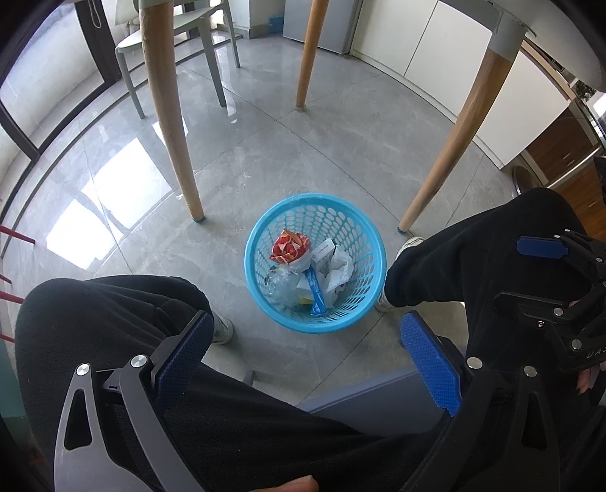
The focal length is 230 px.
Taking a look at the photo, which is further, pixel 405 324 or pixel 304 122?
pixel 304 122

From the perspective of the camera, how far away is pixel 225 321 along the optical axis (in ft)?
1.878

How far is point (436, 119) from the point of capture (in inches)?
39.06

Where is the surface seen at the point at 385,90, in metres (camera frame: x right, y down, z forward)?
(0.434, -0.880, 1.011)

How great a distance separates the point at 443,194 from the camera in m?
0.827

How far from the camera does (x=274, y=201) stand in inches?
28.94

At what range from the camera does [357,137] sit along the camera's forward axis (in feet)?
2.826

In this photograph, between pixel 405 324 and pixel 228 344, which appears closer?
pixel 405 324

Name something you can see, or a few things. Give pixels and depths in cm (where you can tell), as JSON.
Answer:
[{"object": "crumpled white bag", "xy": [338, 271], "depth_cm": 54.4}, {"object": "red-orange wrapper", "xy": [289, 246], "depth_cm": 52.1}, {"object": "blue plastic basket", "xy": [314, 197], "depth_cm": 46.4}, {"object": "grey-green chair", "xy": [189, 20]}, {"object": "white box", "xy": [324, 251], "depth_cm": 57.7}, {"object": "blue wrapper", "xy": [316, 293], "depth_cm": 51.8}]

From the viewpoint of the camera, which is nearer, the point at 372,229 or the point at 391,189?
the point at 372,229

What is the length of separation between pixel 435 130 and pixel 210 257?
3.902 ft

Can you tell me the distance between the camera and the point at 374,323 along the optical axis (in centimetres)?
65.0

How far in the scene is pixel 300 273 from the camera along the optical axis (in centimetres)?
55.0

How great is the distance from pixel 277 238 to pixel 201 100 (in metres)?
0.888

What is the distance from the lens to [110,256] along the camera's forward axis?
0.614m

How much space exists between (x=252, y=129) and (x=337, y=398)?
92.2cm

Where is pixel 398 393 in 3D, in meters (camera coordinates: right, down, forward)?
(0.091, 0.144, 0.188)

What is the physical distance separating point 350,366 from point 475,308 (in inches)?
17.87
